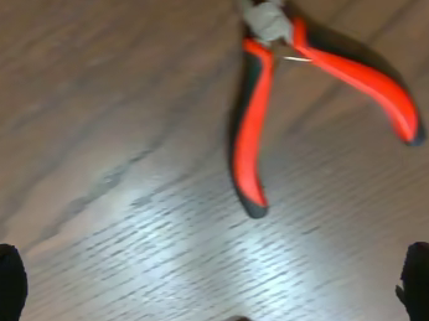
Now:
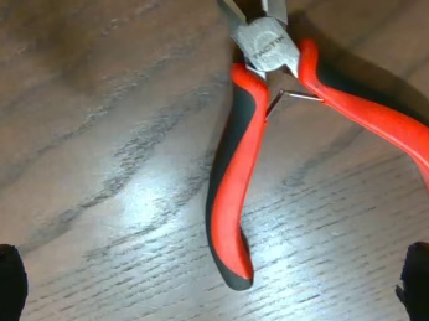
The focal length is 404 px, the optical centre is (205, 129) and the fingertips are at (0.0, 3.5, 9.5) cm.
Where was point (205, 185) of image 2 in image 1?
[226, 139]
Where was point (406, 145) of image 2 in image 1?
[374, 91]
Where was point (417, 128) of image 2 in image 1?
[381, 78]
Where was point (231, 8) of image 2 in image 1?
out of view
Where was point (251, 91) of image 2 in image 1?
[258, 55]
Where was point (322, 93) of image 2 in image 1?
[311, 54]
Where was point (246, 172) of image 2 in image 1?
[259, 118]
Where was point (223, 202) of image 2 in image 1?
[243, 147]
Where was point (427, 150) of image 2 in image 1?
[390, 95]
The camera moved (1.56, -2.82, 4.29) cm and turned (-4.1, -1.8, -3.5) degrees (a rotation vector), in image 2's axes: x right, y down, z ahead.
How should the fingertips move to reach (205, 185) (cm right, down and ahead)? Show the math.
Same point in image 1: (226, 139)
Lens distortion: small
Corrected for the turn = (226, 139) rotated by (4.1, 1.8, 3.5) degrees = (239, 112)
Shift in y = 112 - 185 = -73 px
Pixels from centre = 112 - 129 = -17 px
Depth = (focal length * move down - pixels from centre * move ahead) / shift = (404 * (-2.82) - (-17) * 4.29) / (-73) = (-1139.28 - (-72.93)) / (-73) = -1066.35 / (-73) = 14.6 cm
Right of the camera = (x - centre x) * depth / focal length = (205 - 205) * 14.6 / 404 = 0.0 cm
Down from the camera = (y - centre y) * depth / focal length = (185 - 129) * 14.6 / 404 = 2.0 cm
Offset = (right, down, depth) - fingertips = (0.0, 2.0, 14.6) - (0.0, 3.5, 9.5) = (0.0, -1.5, 5.1) cm
If I closed now, would that point be between the fingertips? no
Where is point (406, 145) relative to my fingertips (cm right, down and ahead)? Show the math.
Same point in image 1: (374, 91)
Lens distortion: small
Corrected for the turn = (374, 91) rotated by (4.1, 1.8, 3.5) degrees = (394, 72)
Shift in y = 72 - 145 = -73 px
Pixels from centre = 72 - 129 = -57 px
Depth = (focal length * move down - pixels from centre * move ahead) / shift = (404 * (-2.82) - (-57) * 4.29) / (-73) = (-1139.28 - (-244.53)) / (-73) = -894.75 / (-73) = 12.3 cm
Right of the camera = (x - centre x) * depth / focal length = (406 - 205) * 12.3 / 404 = 6.1 cm
Down from the camera = (y - centre y) * depth / focal length = (145 - 129) * 12.3 / 404 = 0.5 cm
Offset = (right, down, depth) - fingertips = (6.1, 0.5, 12.3) - (0.0, 3.5, 9.5) = (6.1, -3.0, 2.8) cm
If I closed now, would that point be between the fingertips? no
